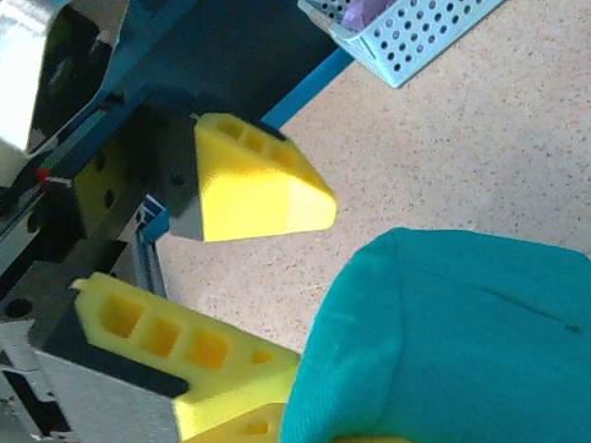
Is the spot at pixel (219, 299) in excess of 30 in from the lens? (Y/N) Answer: N
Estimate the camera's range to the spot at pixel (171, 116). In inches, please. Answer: 7.0 in
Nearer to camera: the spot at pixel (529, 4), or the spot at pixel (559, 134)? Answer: The spot at pixel (559, 134)
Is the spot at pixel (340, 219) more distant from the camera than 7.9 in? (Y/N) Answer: Y
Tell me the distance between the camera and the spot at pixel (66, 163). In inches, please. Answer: 5.9 in
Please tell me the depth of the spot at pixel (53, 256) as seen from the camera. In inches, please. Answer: 5.9 in
